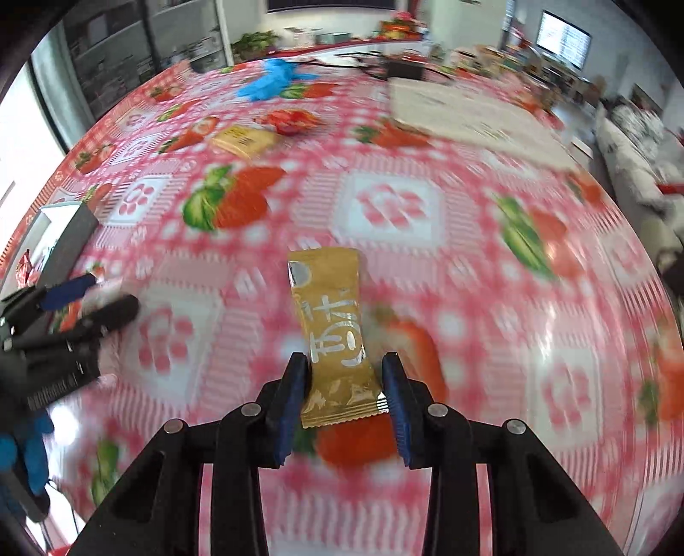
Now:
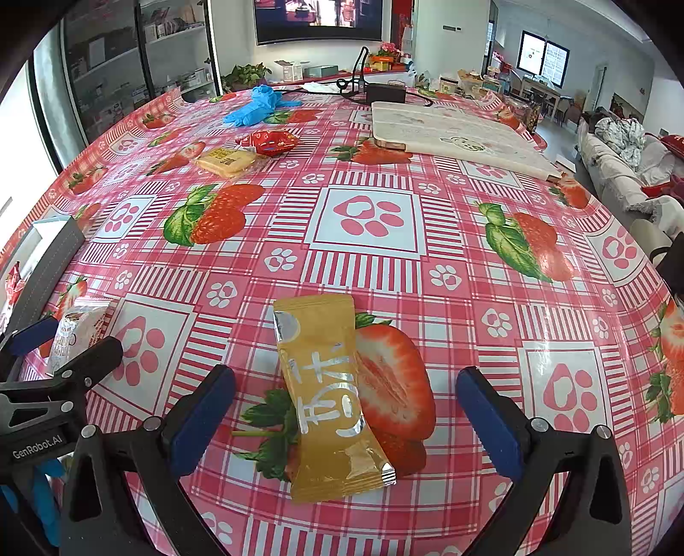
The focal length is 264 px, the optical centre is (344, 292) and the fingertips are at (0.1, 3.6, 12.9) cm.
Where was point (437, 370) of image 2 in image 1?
[451, 365]
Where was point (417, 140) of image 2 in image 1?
[439, 124]
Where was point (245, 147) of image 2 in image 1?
[262, 125]
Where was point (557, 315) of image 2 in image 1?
[562, 316]
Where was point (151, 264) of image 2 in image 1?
[173, 250]
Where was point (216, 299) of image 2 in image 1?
[243, 287]
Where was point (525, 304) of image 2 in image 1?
[534, 304]
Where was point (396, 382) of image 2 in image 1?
[414, 373]
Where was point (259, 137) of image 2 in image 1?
[278, 116]
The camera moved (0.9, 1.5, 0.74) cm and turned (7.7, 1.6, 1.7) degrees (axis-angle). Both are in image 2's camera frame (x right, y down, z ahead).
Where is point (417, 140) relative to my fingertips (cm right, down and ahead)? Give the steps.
In image 1: (439, 124)
Lens distortion: too large to triangulate
Depth by eye ≈ 23.5 cm
Right of the camera ≈ 7.6 cm
Down from the camera ≈ -15.9 cm
From the fingertips = (right, down, depth) - fingertips = (7.6, -15.9, 23.5) - (0.1, 3.6, 12.9) = (7.5, -19.5, 10.6) cm
Between the fingers? no
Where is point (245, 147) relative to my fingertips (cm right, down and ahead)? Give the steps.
In image 1: (262, 125)
Lens distortion: too large to triangulate
Depth by eye ≈ 23.1 cm
Right of the camera ≈ -10.3 cm
Down from the camera ≈ -15.1 cm
From the fingertips = (right, down, depth) - fingertips = (-10.3, -15.1, 23.1) - (0.1, 3.6, 12.9) = (-10.4, -18.7, 10.2) cm
Between the fingers? no
